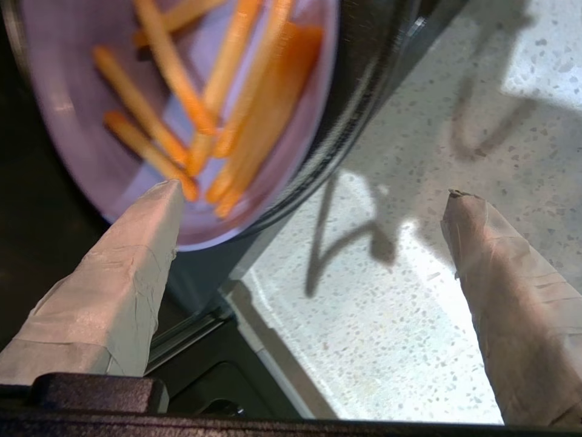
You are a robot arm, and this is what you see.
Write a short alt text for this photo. A robot gripper's two wrapped fingers reach over a speckled counter beside a purple dish of orange sticks.
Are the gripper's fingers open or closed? Wide open
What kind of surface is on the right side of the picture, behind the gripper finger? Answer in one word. Countertop
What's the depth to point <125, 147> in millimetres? 230
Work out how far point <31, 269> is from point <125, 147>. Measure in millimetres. 107
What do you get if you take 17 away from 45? Taking 17 away from 45 leaves 28.
